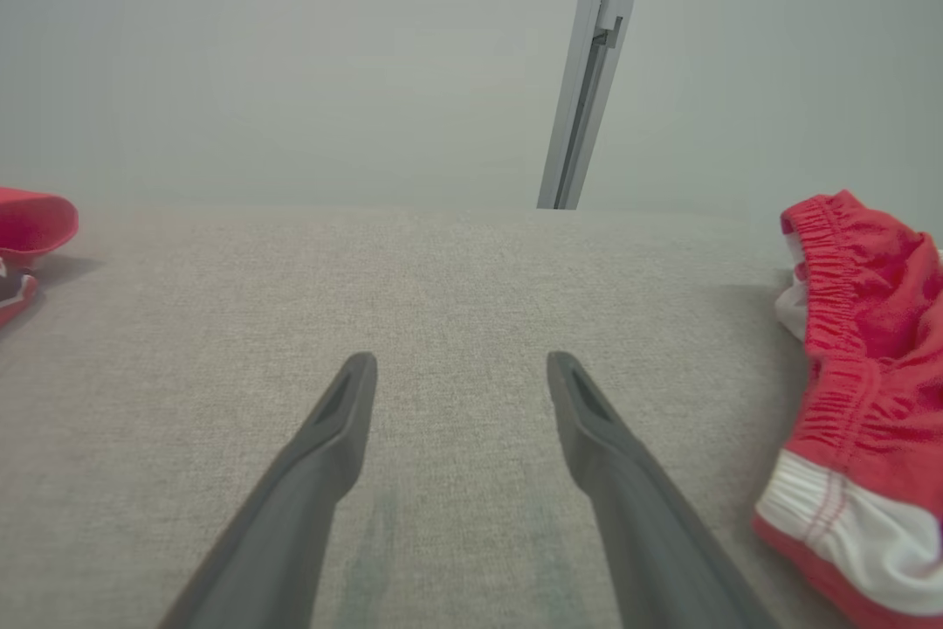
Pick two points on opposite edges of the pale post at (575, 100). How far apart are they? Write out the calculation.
Physical size ≈ 6.8 cm
Edge pixels: (559, 96), (604, 109)
Size in the image = √((604 − 559)² + (109 − 96)²) = 47 px
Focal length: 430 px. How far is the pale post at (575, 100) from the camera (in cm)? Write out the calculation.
Distance from the camera = focal length × physical size / size in the image = 430 × 6.8 / 47 = 62.2 cm
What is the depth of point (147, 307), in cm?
20.2
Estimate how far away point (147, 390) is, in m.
0.16
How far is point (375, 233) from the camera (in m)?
0.29
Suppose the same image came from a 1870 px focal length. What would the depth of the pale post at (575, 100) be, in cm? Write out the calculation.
Distance from the camera = focal length × physical size / size in the image = 1870 × 6.8 / 47 = 270.6 cm
